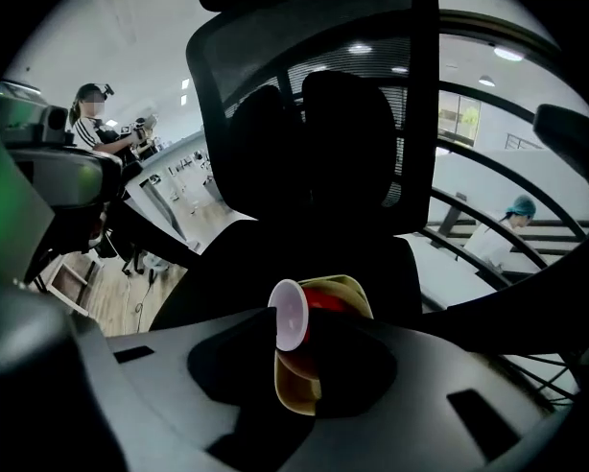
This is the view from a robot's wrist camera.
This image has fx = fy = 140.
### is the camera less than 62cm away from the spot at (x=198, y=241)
nope

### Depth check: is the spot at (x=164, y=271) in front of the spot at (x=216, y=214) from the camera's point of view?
yep

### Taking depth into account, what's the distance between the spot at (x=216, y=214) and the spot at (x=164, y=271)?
roughly 72.6cm

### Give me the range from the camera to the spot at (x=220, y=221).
roughly 128.7cm

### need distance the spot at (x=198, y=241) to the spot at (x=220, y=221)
roughly 29.2cm

